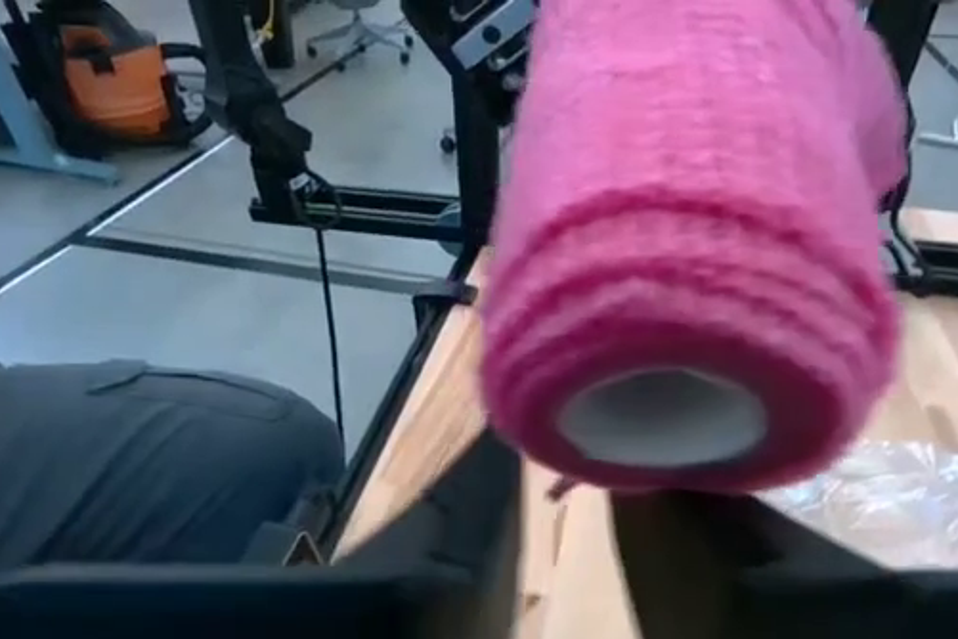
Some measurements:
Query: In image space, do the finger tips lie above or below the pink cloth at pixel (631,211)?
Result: below
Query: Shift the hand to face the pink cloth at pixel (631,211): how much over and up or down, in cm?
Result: right 0 cm; up 5 cm
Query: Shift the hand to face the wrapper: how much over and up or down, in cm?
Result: right 26 cm; down 19 cm
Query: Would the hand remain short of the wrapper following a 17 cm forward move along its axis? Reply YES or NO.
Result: YES
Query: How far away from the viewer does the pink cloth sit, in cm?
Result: around 6 cm
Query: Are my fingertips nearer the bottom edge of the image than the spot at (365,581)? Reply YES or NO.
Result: NO
